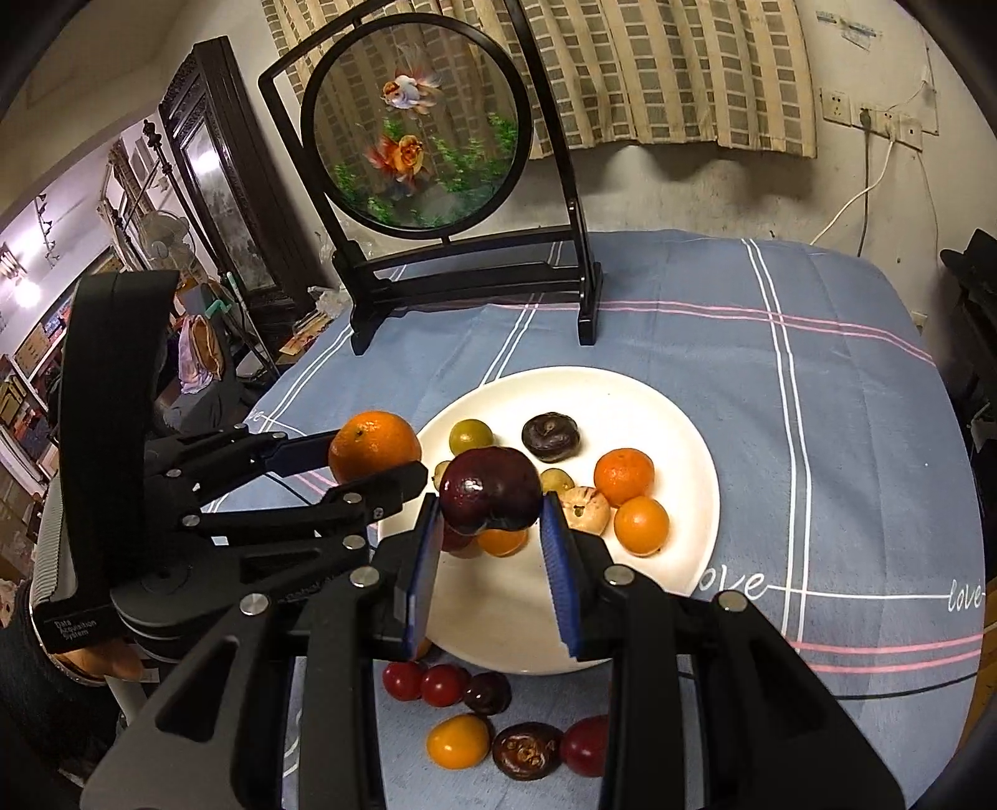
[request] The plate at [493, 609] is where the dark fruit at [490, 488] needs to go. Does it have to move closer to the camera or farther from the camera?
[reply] Farther.
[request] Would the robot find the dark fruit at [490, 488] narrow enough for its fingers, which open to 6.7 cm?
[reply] Yes.
